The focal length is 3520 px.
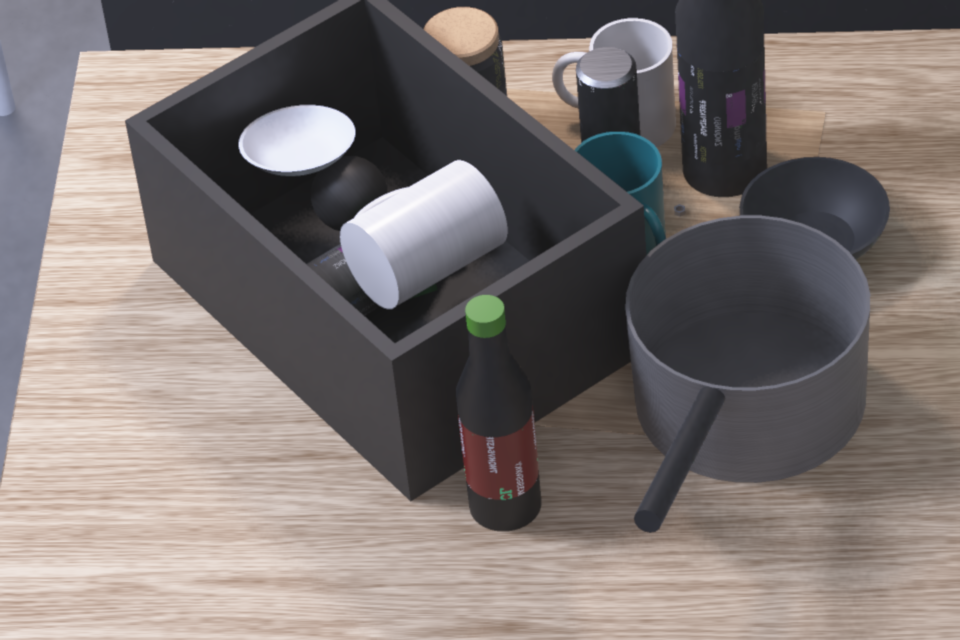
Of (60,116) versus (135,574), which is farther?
(60,116)

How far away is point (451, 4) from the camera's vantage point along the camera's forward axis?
3.48m

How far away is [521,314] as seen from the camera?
112.60 inches

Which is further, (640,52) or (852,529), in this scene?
(640,52)

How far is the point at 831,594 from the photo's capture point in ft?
9.20

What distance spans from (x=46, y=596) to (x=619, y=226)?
1.825 ft

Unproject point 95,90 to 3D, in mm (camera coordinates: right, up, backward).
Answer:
(-360, 215, -3292)

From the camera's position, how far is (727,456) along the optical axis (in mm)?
2872

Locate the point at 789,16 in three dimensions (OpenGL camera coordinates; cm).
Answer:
(30.5, 29.9, -346.8)

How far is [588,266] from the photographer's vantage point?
2882 mm

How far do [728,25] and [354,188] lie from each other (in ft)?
1.14

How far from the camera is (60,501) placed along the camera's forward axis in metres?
2.94

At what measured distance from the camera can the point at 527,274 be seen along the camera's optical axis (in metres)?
2.84

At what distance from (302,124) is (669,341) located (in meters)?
0.38

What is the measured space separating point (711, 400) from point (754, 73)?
0.37 m

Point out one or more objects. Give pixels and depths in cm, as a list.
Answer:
- bowl (822, 199): 310.1 cm
- ball (346, 190): 301.6 cm

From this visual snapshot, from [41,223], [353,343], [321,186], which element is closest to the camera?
[353,343]

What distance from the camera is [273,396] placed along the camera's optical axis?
3002 mm
